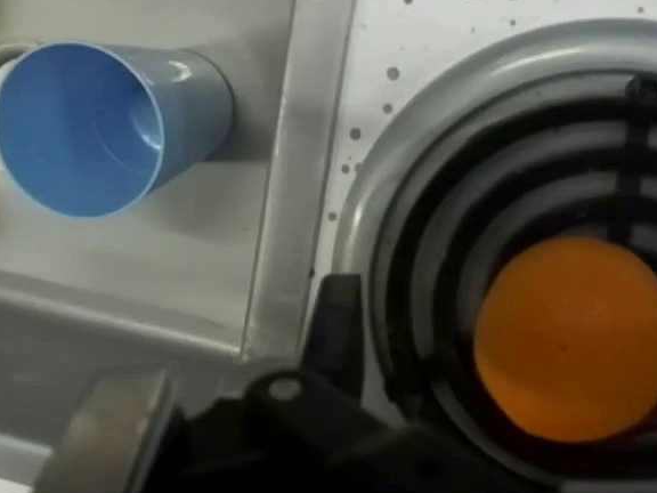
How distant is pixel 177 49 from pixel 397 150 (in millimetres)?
123

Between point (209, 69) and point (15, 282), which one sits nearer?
point (209, 69)

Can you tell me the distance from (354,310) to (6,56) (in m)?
0.22

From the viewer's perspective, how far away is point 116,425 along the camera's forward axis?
104mm

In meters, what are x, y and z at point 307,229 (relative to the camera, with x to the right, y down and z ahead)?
(-0.005, -0.004, 0.221)

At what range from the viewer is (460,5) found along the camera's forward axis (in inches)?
7.86

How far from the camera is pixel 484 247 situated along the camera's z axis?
0.20 m

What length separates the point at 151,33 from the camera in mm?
297

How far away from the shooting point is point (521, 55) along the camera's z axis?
19.0cm

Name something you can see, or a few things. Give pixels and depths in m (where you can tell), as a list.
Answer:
- round orange toy (575,339)
- black burner (623,47): 0.182 m

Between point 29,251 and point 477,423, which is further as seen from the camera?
point 29,251

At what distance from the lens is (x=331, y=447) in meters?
0.10

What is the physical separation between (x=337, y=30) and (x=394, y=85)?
19mm

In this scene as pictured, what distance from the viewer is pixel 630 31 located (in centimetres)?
18.3

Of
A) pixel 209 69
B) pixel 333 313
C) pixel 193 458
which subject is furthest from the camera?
pixel 209 69

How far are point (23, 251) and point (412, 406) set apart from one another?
0.599 feet

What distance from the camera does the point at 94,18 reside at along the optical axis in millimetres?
301

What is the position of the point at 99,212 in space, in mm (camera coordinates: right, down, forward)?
(-64, -10, 249)
